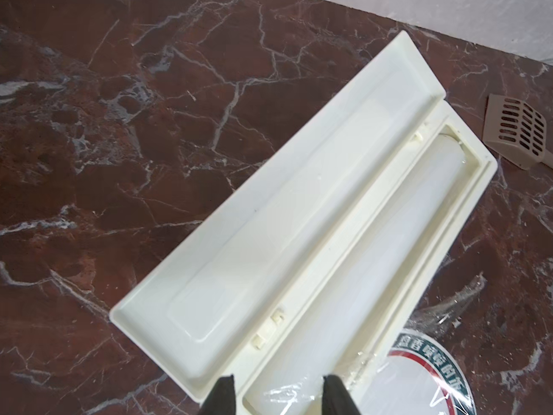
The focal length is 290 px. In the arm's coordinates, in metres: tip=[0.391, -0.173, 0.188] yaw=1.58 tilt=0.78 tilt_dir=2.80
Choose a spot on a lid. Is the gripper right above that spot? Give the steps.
Lid: pixel (199, 304)
Spot straight below the gripper: (231, 351)
Offset right in the picture ~ -0.021 m
Offset up in the picture ~ 0.028 m
Picture right, in the arm's axes = (cos(yaw), sin(yaw)) = (cos(1.58), sin(1.58)) = (-0.009, 1.000)
Picture up, in the arm's axes = (-sin(yaw), cos(yaw)) = (-1.000, -0.009)
Move = offset right * picture right + offset up * picture up = -0.021 * (-0.009, 1.000) + 0.028 * (-1.000, -0.009) = (-0.028, -0.021) m
Goal = tip + move = (0.391, -0.173) + (-0.028, -0.021) = (0.363, -0.194) m
Distance to move = sqrt((-0.028)**2 + (-0.021)**2) = 0.035 m
Lined up (within 0.02 m)? 0.035 >= 0.02, so no
